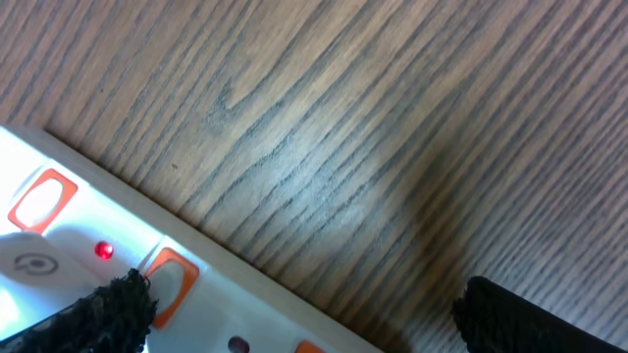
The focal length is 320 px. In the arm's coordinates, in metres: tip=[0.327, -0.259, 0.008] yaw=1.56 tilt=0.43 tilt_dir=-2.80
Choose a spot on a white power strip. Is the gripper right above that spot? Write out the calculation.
White power strip: pixel (228, 310)
Spot straight below the gripper: (320, 269)
Offset right in the image: about -0.025 m
Offset up in the image: about -0.007 m
Image right, in the arm's axes = (cos(yaw), sin(yaw)) = (cos(1.56), sin(1.56)) = (0.011, 1.000)
Image up, in the arm's axes = (-sin(yaw), cos(yaw)) = (-1.000, 0.011)
Move = offset right * image right + offset up * image up = -0.025 * (0.011, 1.000) + (-0.007) * (-1.000, 0.011) = (0.007, -0.025) m
New position = tip + move = (0.327, -0.259) + (0.007, -0.025) = (0.334, -0.284) m
Distance to move = sqrt(0.007^2 + (-0.025)^2) = 0.026 m
Lined up (within 0.02 m)? 0.026 >= 0.02, so no
